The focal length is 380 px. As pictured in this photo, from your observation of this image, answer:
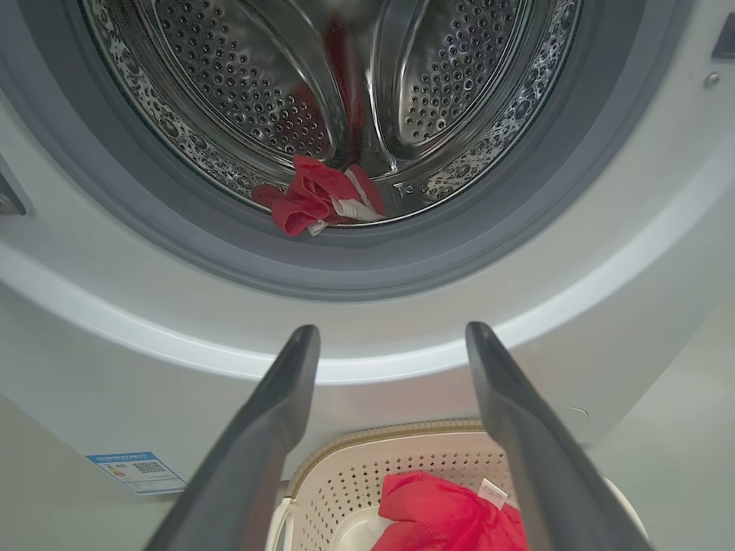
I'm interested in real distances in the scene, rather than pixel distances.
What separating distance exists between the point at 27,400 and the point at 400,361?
28.1 centimetres

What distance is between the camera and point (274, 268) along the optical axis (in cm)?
24.3

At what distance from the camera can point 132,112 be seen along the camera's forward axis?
0.233m

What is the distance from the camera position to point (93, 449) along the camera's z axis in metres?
0.327

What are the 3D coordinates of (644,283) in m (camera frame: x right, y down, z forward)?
(0.194, 0.006, 0.247)

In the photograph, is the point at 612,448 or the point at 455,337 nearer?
the point at 455,337

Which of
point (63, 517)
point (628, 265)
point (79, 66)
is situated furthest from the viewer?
point (63, 517)

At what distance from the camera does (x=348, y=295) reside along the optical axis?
0.255 metres

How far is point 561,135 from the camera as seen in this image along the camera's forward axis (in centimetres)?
20.9

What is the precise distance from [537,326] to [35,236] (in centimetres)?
32.5

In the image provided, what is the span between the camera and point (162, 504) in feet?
1.387

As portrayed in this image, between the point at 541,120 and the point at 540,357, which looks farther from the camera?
the point at 540,357

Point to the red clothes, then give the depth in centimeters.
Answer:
(317,203), 28.5 centimeters

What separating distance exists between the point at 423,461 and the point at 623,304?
0.775 ft

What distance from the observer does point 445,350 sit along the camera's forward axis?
0.292 metres

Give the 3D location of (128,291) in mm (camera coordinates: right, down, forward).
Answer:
(-151, 10, 241)

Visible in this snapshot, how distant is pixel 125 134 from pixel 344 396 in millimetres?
230

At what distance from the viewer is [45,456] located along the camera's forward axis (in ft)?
1.564

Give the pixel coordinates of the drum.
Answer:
[241, 99]
